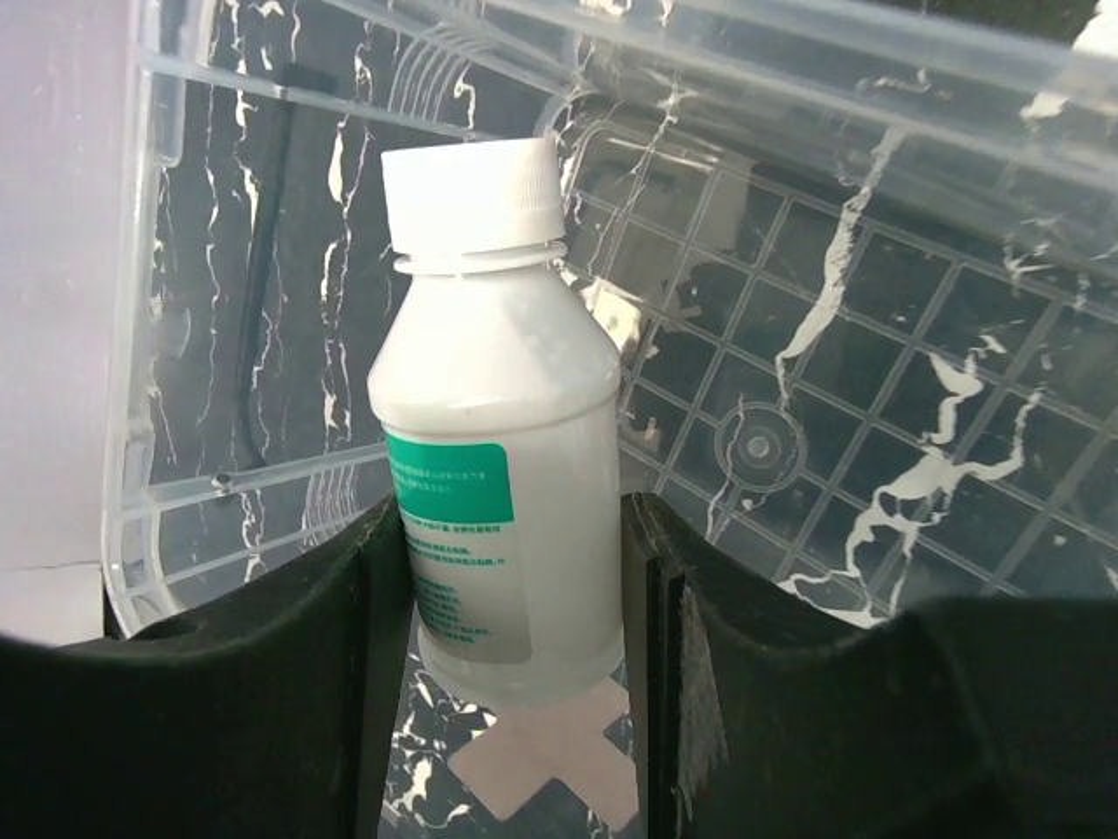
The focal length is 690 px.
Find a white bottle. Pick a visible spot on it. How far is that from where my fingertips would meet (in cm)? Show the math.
Where the fingertips would meet: at (522, 503), depth ≈ 14.9 cm
White bottle: at (498, 402), depth ≈ 10.6 cm
Forward = object depth − fingertip depth = 10.6 − 14.9 = -4.3 cm
Right of the fingertips ≈ -0.1 cm
Down from the fingertips ≈ -2.0 cm
Straight-line distance = √(forward² + right² + down²) = √((-4.3)² + (-0.1)² + (-2.0)²) = 4.7 cm
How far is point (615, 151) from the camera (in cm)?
20.6
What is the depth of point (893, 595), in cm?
18.2
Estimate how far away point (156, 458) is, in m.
0.405
